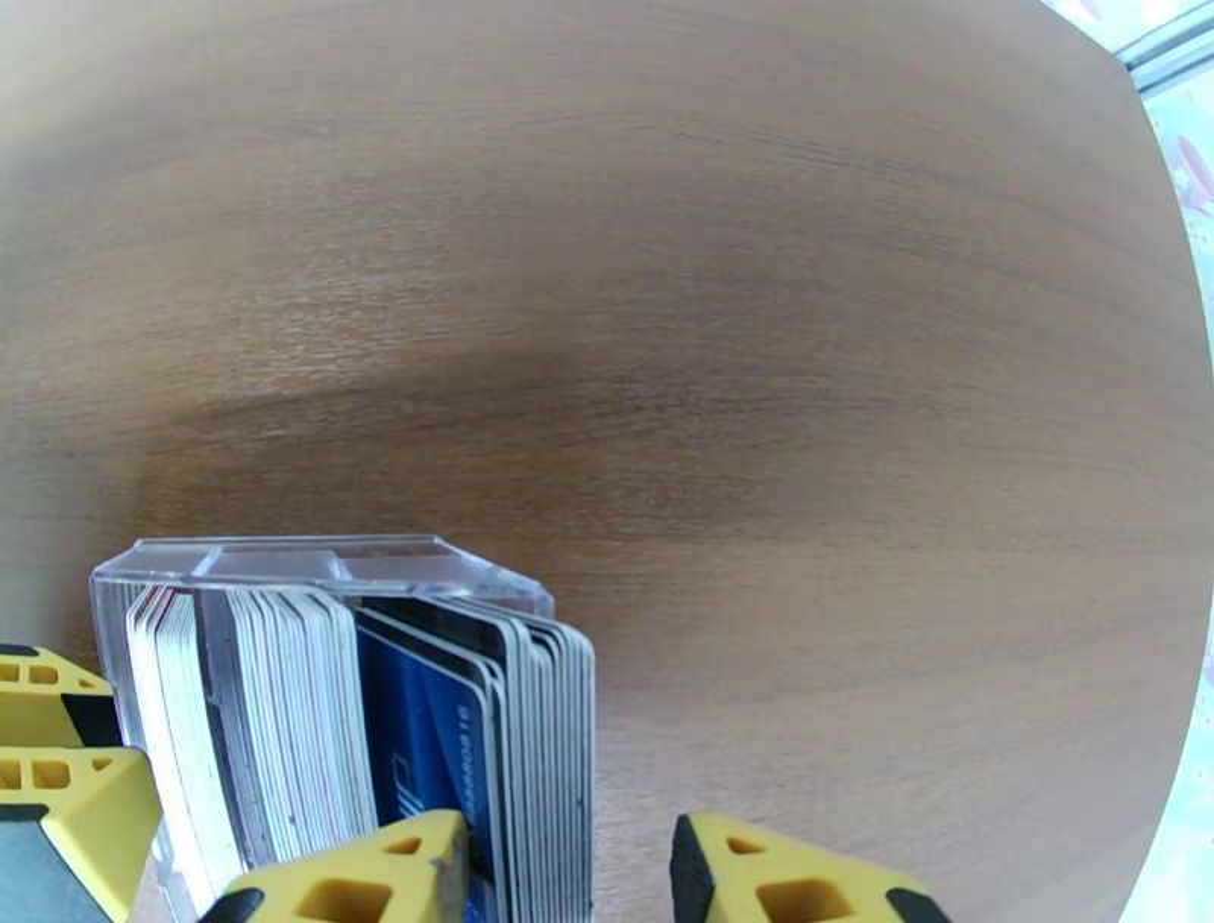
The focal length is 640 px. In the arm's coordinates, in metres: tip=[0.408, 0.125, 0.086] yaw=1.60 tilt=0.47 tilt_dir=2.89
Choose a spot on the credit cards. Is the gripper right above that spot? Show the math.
Credit cards: pixel (290, 712)
Going straight down, the gripper lands at: (608, 808)
Offset right in the picture ≈ -0.054 m
Offset up in the picture ≈ 0.012 m
Picture right, in the arm's axes = (cos(yaw), sin(yaw)) = (cos(1.60), sin(1.60)) = (-0.029, 1.000)
Picture up, in the arm's axes = (-sin(yaw), cos(yaw)) = (-1.000, -0.029)
Move = offset right × picture right + offset up × picture up = -0.054 × (-0.029, 1.000) + 0.012 × (-1.000, -0.029) = (-0.010, -0.054) m
New position = tip + move = (0.408, 0.125) + (-0.010, -0.054) = (0.398, 0.071) m
Distance to move = √((-0.010)² + (-0.054)²) = 0.055 m
Lined up (within 0.02 m)? 0.055 ≥ 0.02, so no
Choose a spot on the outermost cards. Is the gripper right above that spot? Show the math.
Outermost cards: pixel (547, 729)
Going straight down, the gripper lands at: (608, 808)
Offset right in the picture ≈ -0.010 m
Offset up in the picture ≈ 0.015 m
Picture right, in the arm's axes = (cos(yaw), sin(yaw)) = (cos(1.60), sin(1.60)) = (-0.029, 1.000)
Picture up, in the arm's axes = (-sin(yaw), cos(yaw)) = (-1.000, -0.029)
Move = offset right × picture right + offset up × picture up = -0.010 × (-0.029, 1.000) + 0.015 × (-1.000, -0.029) = (-0.015, -0.010) m
New position = tip + move = (0.408, 0.125) + (-0.015, -0.010) = (0.393, 0.115) m
Distance to move = √((-0.015)² + (-0.010)²) = 0.018 m
Lined up (within 0.02 m)? 0.018 < 0.02, so yes
